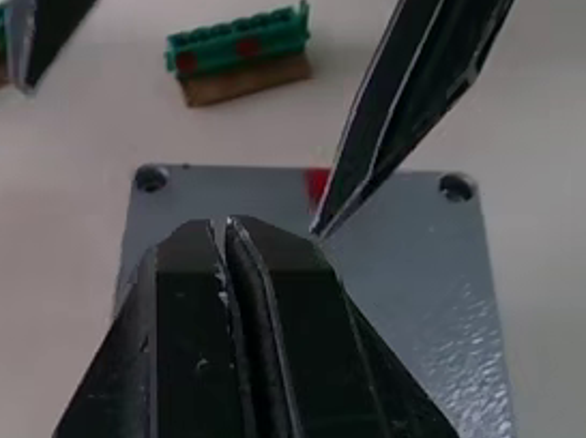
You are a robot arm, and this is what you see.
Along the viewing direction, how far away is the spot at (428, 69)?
156 millimetres.
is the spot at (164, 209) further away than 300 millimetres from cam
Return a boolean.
False
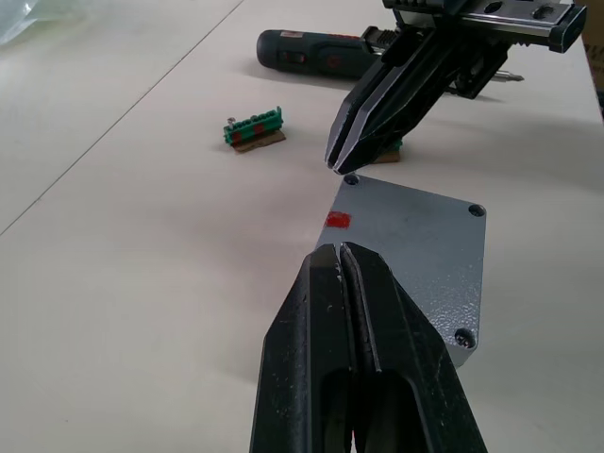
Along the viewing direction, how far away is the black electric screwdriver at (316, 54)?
320 millimetres.
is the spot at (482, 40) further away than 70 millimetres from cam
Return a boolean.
True
